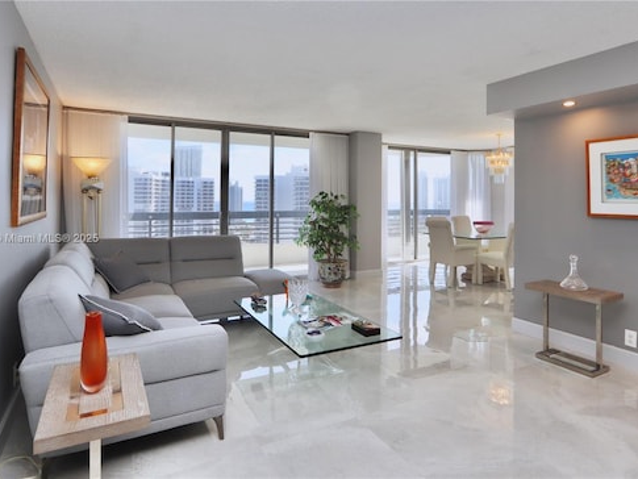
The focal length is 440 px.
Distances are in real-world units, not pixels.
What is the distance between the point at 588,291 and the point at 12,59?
13.6 ft

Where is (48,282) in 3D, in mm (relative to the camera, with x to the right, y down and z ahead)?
(-1364, 216, 2315)

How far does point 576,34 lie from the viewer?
9.14ft

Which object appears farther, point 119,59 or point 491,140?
point 491,140

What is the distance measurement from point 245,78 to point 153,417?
3.02 meters

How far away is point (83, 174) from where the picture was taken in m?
5.55

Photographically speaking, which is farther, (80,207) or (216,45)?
(80,207)

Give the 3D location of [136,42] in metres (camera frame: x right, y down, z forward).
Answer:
(-1.32, -1.43, 3.27)

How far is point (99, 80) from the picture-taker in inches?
171

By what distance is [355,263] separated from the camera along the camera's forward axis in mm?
7375

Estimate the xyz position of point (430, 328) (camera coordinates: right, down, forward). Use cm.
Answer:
(113, 89, 431)

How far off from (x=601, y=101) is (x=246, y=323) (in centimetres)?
376

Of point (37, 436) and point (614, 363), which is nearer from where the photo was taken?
point (37, 436)

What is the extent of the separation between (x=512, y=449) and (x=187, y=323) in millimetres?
2135

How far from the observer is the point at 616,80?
293 cm

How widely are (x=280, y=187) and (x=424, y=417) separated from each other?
5.10m

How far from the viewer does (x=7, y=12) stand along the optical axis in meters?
2.54

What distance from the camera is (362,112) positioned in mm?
5528

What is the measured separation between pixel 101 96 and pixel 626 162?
5.14 metres

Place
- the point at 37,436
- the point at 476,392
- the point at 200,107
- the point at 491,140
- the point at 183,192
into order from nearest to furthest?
the point at 37,436, the point at 476,392, the point at 200,107, the point at 183,192, the point at 491,140

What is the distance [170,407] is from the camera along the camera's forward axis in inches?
88.1

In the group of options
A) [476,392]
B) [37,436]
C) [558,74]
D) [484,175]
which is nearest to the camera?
[37,436]

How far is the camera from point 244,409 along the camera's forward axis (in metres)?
2.66
